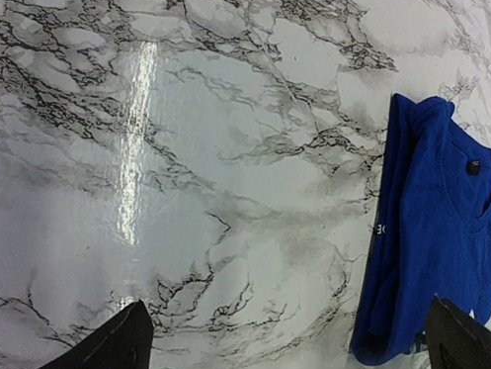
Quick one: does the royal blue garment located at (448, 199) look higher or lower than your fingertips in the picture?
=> higher
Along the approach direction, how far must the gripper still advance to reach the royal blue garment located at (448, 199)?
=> 15.3cm
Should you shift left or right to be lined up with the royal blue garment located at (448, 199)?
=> right
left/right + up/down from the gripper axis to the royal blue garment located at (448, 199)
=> right by 13.4cm / down by 5.5cm
